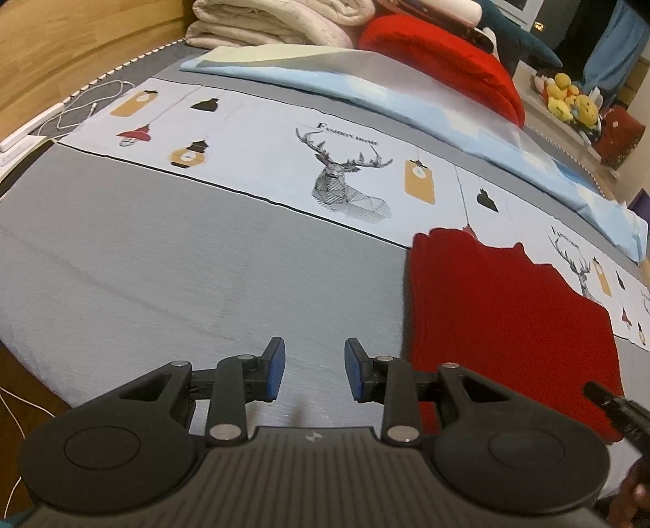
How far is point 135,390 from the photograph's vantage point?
7.3cm

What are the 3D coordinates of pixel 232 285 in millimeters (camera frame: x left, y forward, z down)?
(92, 322, 15)

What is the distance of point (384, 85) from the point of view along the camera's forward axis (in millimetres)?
707

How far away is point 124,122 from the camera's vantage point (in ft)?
1.482

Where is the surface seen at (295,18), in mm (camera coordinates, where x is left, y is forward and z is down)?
(57, 612, -690)

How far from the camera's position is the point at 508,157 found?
27.77 inches

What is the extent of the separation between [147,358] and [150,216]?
190mm

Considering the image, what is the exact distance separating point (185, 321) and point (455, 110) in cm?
88.6

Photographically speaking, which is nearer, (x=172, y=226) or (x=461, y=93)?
(x=172, y=226)

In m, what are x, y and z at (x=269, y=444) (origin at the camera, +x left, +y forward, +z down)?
(0.010, 0.057, 0.037)

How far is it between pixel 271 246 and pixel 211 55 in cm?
66.9

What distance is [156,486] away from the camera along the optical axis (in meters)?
0.039

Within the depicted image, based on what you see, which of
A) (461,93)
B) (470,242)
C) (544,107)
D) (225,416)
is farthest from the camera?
(544,107)

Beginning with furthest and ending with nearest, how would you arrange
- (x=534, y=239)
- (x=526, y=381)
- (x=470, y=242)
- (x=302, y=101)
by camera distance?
(x=302, y=101), (x=534, y=239), (x=470, y=242), (x=526, y=381)

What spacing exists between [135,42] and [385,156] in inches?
32.25

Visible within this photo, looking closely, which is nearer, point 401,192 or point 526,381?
point 526,381

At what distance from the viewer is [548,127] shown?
1.033 metres

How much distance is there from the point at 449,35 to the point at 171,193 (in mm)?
860

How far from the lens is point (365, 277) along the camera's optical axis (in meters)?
0.367

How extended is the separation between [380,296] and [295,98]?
0.513 metres

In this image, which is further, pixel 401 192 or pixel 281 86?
pixel 281 86

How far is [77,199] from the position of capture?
0.334 meters

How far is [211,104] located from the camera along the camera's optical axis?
1.738ft
